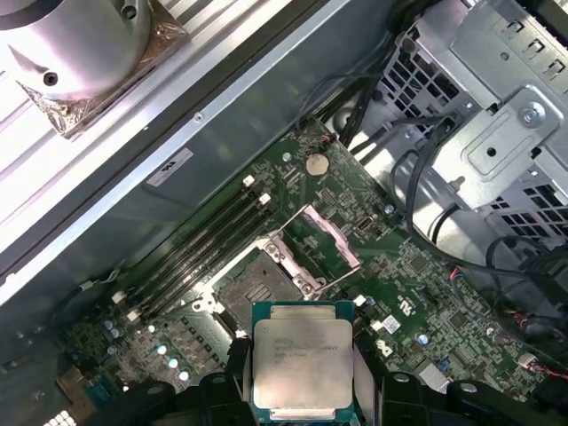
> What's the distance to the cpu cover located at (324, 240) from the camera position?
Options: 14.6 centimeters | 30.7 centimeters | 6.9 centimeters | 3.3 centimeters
30.7 centimeters
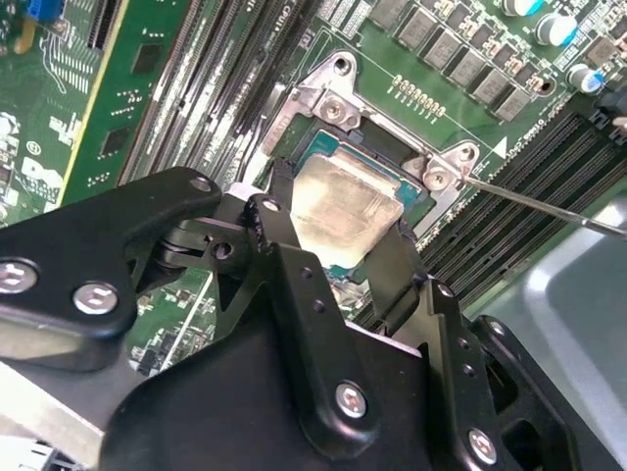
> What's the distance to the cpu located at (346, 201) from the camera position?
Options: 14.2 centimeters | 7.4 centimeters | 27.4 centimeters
14.2 centimeters
